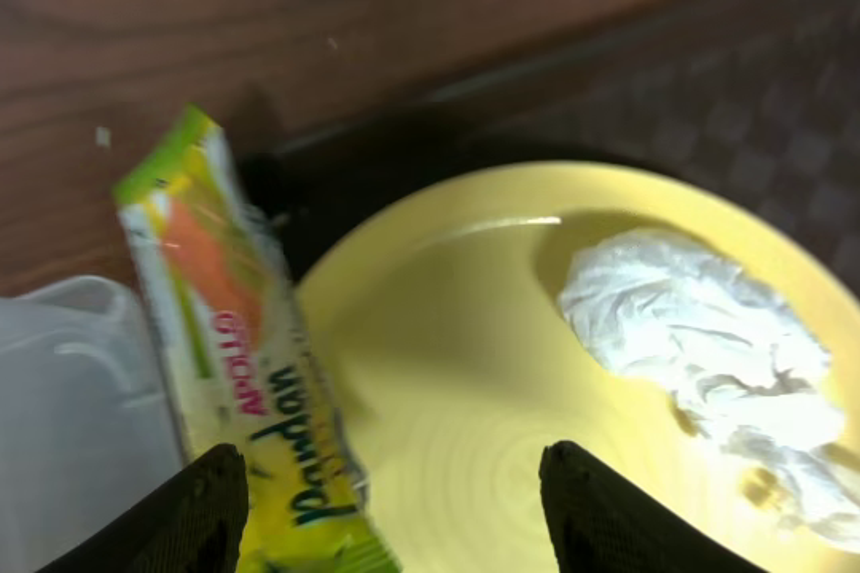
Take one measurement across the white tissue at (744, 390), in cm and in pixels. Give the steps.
True size ~ 4.0 cm
Edge pixels: (704, 437), (801, 325)
Size in the image = sqrt((801 - 704)**2 + (437 - 325)**2) = 148 px
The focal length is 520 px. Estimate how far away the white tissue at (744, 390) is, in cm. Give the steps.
Distance from the camera = focal length * true size / size in the image = 520 * 4.0 / 148 = 14.1 cm
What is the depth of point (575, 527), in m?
0.081
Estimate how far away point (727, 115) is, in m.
0.168
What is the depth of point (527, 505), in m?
0.159
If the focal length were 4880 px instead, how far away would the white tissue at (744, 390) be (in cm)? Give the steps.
Distance from the camera = focal length * true size / size in the image = 4880 * 4.0 / 148 = 131.9 cm
